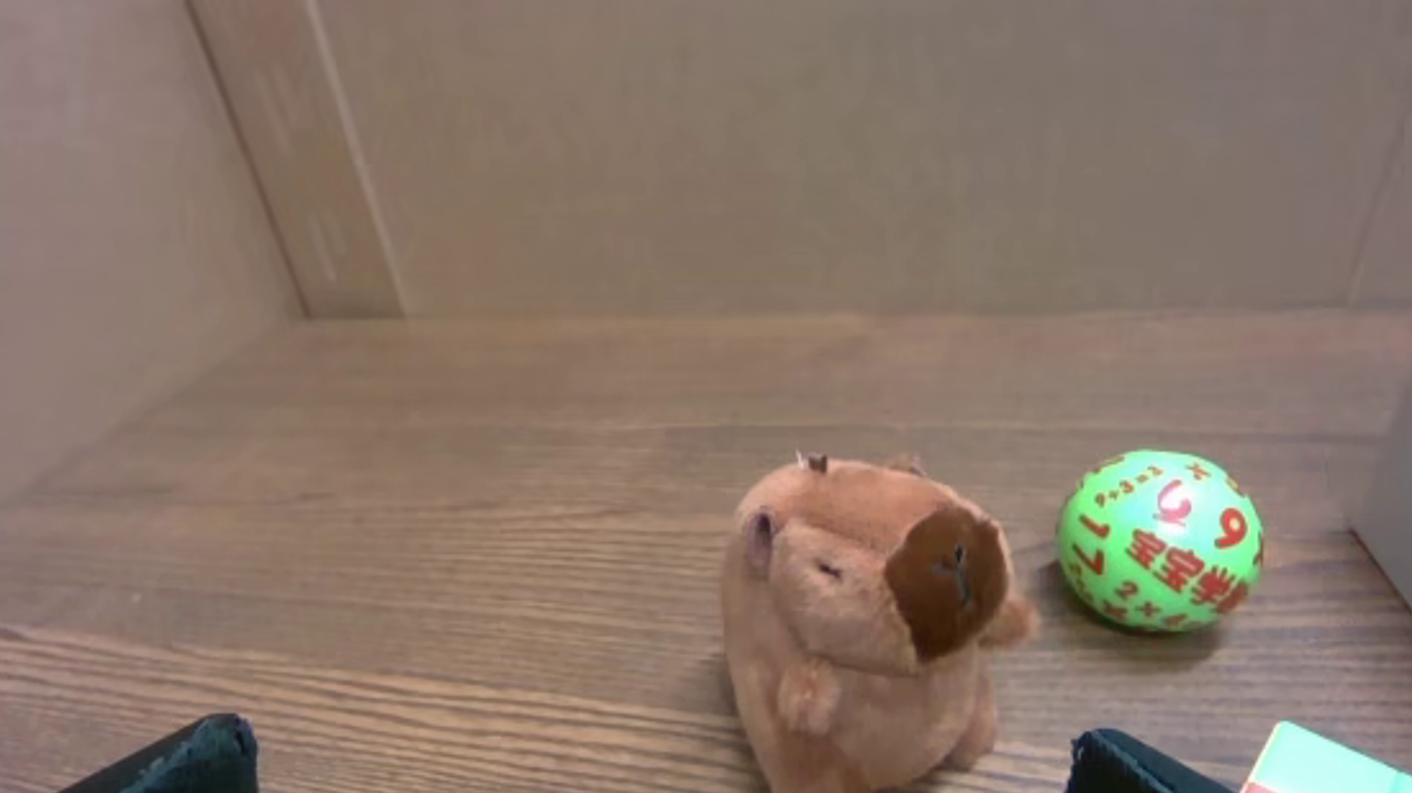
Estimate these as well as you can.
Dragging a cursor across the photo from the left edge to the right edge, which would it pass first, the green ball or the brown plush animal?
the brown plush animal
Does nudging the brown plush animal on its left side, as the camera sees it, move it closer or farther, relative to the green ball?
closer
